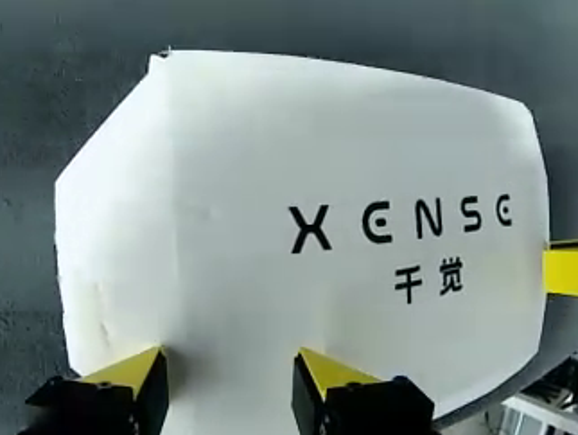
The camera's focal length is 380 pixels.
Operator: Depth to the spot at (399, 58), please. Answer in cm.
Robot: 19.4 cm
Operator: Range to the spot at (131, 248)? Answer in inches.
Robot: 3.9 in
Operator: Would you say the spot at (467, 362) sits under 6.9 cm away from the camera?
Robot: no
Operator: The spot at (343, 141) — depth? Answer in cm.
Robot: 12.0 cm
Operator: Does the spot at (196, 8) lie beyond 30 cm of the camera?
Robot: no
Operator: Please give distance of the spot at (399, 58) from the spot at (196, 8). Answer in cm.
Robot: 11.2 cm
